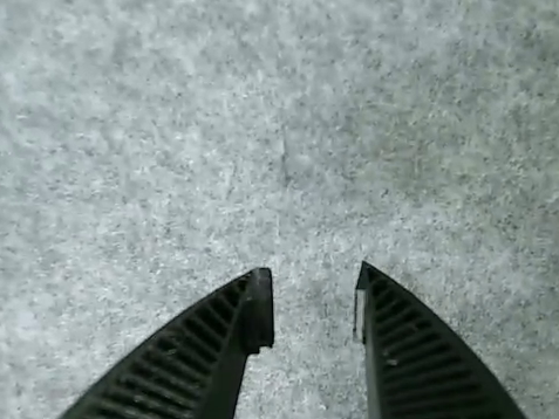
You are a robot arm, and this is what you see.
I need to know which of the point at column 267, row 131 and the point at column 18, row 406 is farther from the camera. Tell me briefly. Probably the point at column 18, row 406.
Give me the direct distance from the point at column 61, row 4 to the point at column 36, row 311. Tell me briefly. Estimated: 90 millimeters.
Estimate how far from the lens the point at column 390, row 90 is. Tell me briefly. Roughly 142 millimeters.
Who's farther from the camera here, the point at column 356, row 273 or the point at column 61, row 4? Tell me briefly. My answer is the point at column 356, row 273.
